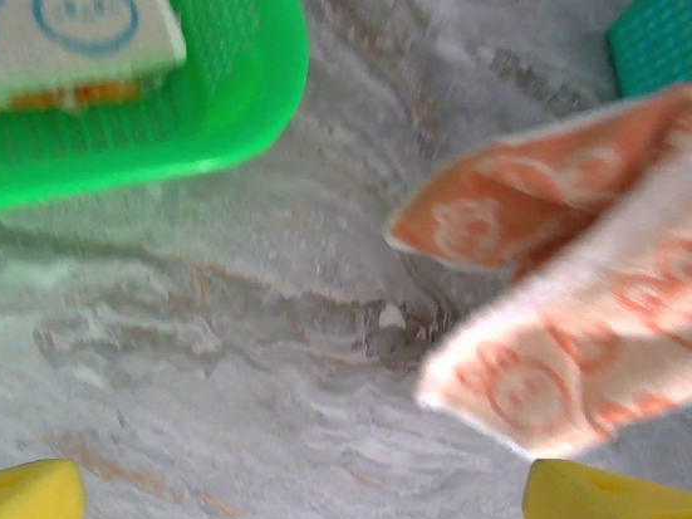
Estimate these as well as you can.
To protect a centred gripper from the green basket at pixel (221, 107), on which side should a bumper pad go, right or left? left
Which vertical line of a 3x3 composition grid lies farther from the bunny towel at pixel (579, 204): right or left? left
